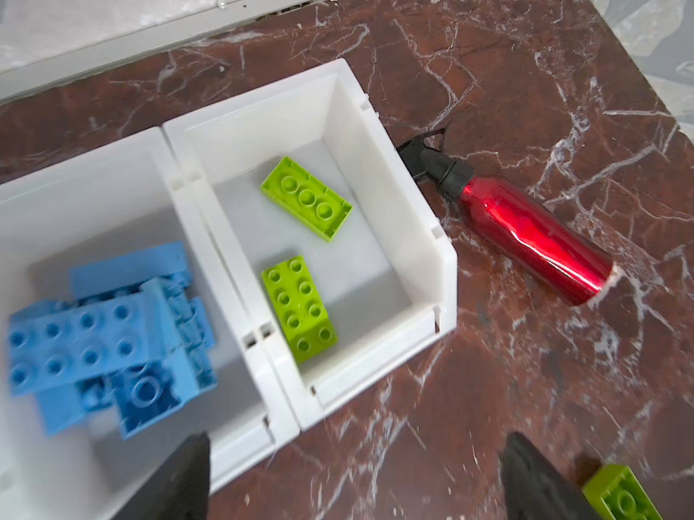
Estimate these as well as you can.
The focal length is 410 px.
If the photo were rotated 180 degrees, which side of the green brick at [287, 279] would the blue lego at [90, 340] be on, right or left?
right

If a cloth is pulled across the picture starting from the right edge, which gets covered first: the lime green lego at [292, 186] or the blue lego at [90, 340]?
the lime green lego

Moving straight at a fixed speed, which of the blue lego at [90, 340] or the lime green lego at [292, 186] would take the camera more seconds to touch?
the lime green lego

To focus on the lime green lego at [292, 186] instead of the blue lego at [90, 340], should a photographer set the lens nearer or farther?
farther

